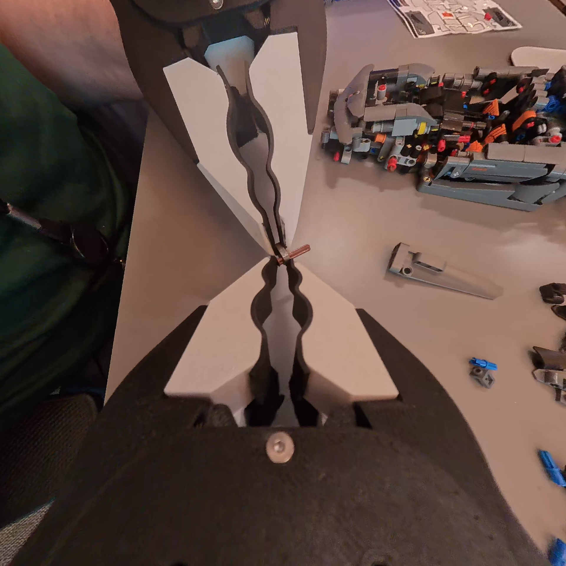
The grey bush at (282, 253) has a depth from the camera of 0.146 m.
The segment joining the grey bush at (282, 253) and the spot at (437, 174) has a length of 0.161 m.
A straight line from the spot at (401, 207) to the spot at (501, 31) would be 0.363 m long.
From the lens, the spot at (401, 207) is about 0.213 m away.
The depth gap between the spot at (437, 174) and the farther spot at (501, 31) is 0.128 m.
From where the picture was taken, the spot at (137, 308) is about 0.172 m away.
